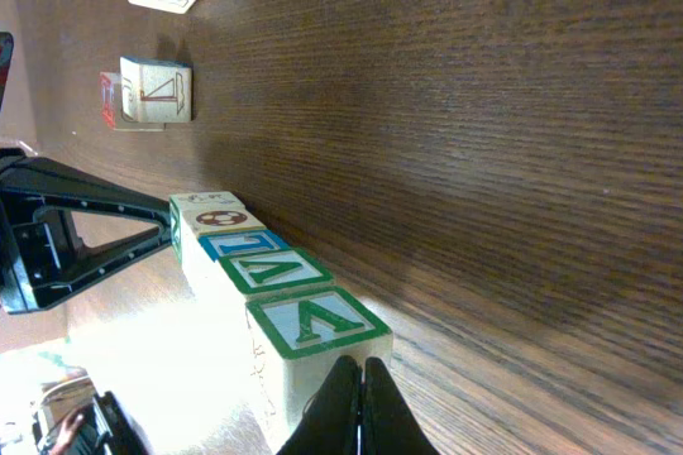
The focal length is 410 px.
**Question:** Work out how far left or right the light-wood block at pixel (156, 80) is from the claw. [centimetres] No need to be exact.
**Answer:** left: 11

**Question:** In the approach direction, what's the distance between the fingertips and the light-wood block at pixel (156, 80)? [centimetres] No need to be exact. Digits only.
**Answer:** 16

**Question:** L/R offset to the green block at pixel (314, 321) from the tips? [centimetres] No need to be exact.
**Answer:** left: 1

